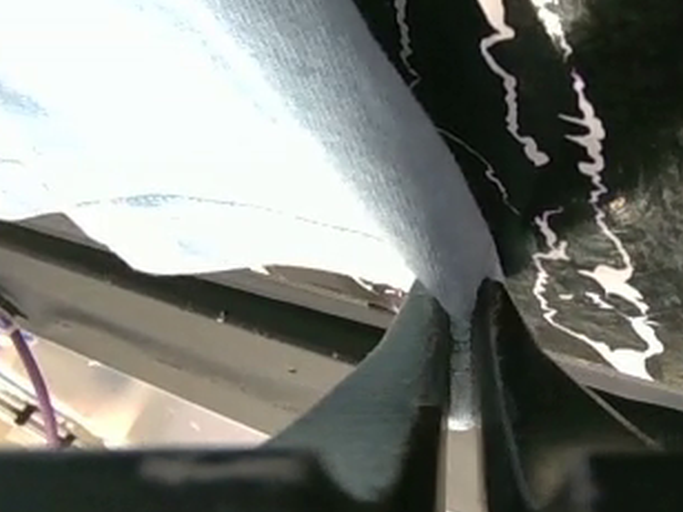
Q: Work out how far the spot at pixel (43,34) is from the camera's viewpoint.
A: Approximately 157 mm.
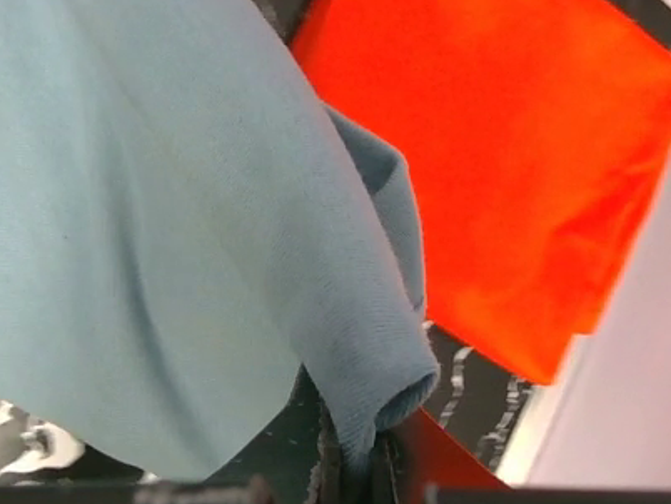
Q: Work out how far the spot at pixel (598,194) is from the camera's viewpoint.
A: Approximately 376 mm.
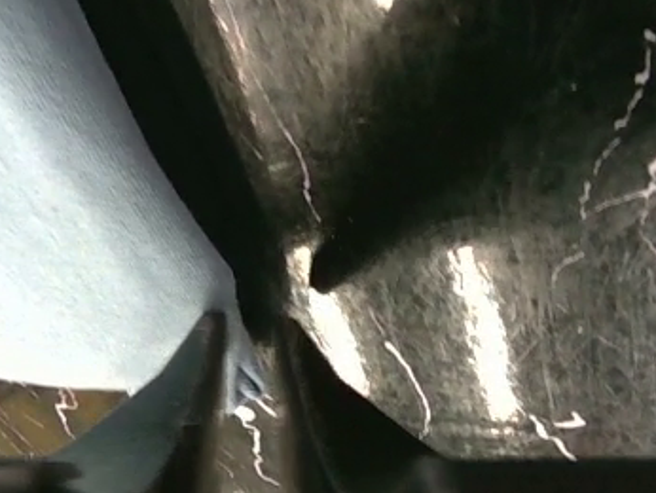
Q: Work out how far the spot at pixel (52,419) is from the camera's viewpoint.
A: Approximately 264 mm.
